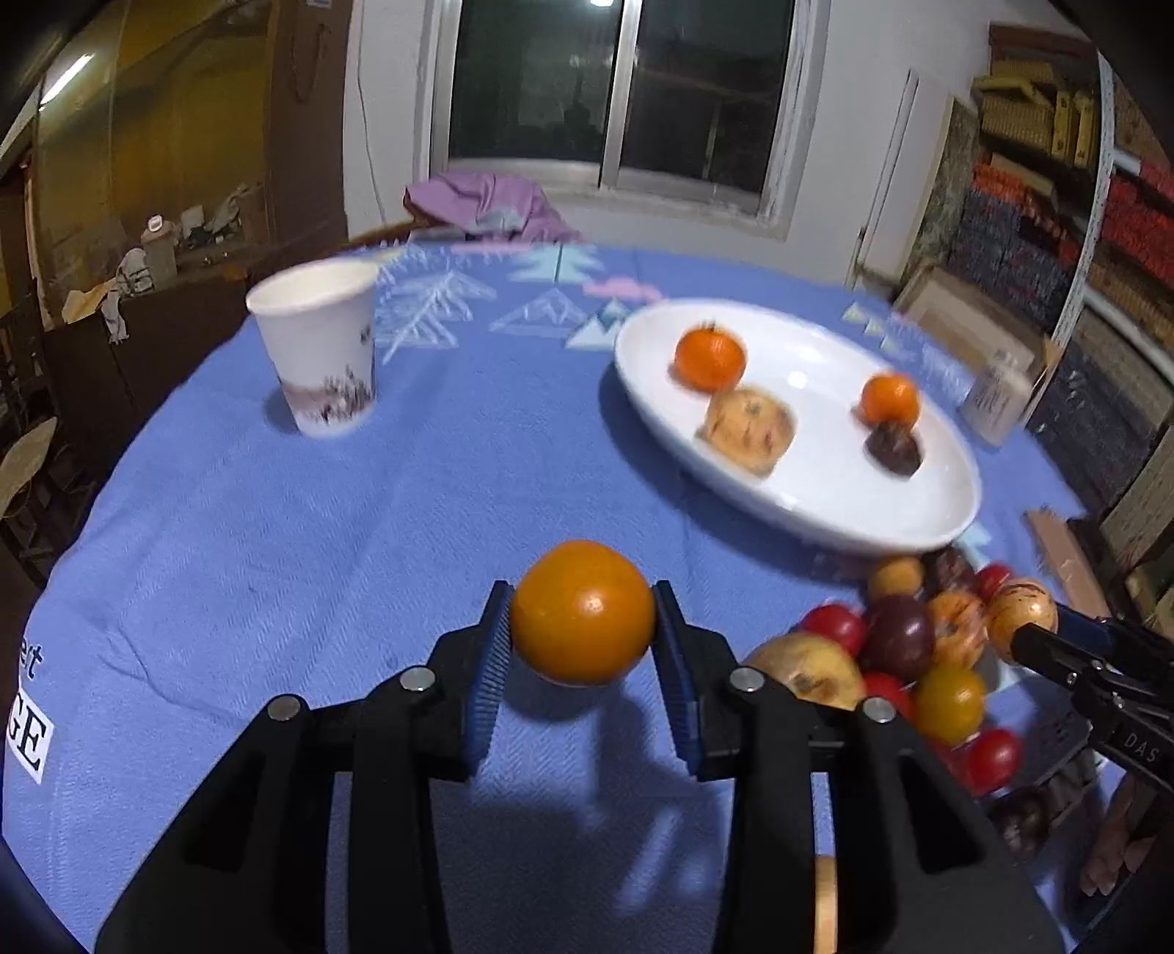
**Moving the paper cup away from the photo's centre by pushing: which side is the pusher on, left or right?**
right

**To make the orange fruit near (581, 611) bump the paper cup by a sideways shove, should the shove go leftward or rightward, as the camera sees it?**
leftward

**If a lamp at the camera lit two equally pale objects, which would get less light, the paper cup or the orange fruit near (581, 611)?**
the paper cup

